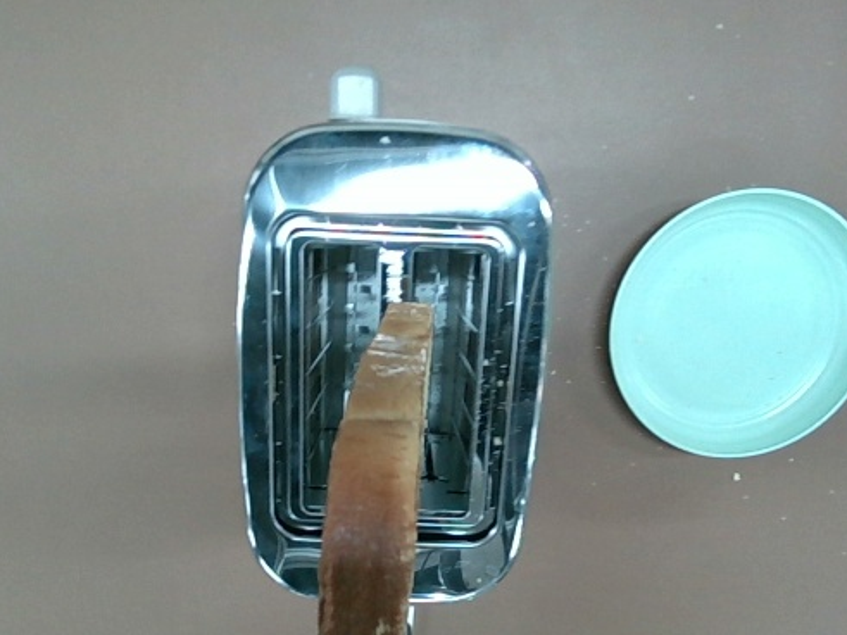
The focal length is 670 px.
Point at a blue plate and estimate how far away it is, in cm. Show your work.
Pixel: (747, 313)
Opposite edges: (644, 423), (846, 221)
Apparent size = sqrt((846 - 644)**2 + (423 - 221)**2) = 286 px
Real size ~ 19.8 cm
Distance = focal length * real size / apparent size = 670 * 19.8 / 286 = 46.4 cm
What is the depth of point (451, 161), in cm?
30.6
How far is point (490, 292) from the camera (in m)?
0.324
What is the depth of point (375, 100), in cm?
34.4
